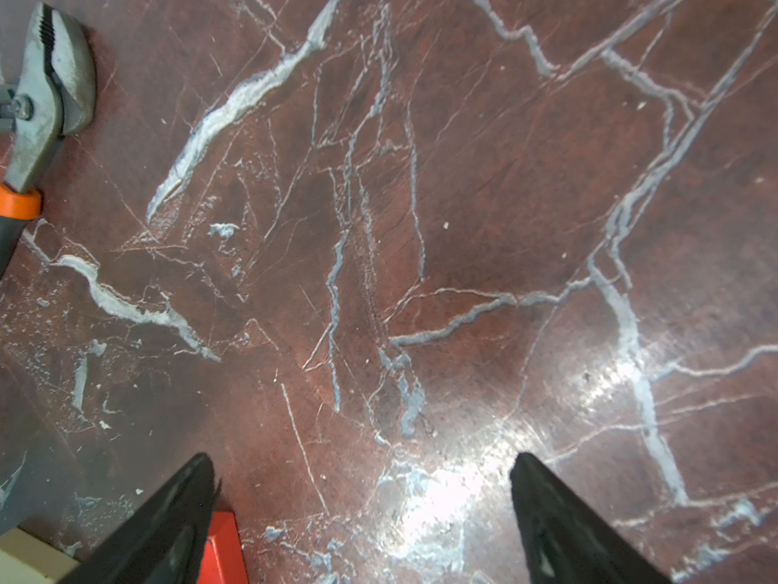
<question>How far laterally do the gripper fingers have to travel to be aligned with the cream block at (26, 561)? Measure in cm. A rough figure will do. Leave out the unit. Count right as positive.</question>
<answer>-21</answer>
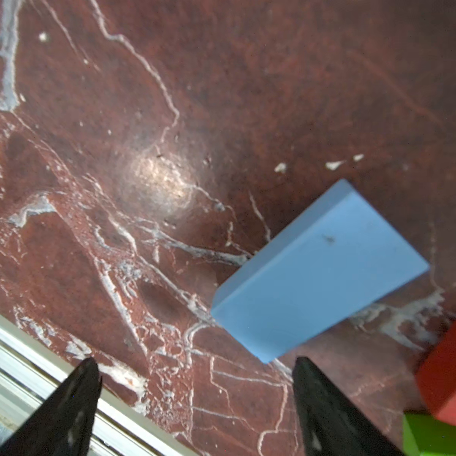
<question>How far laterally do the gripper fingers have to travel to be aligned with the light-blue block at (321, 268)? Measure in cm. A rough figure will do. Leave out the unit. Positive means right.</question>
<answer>4</answer>
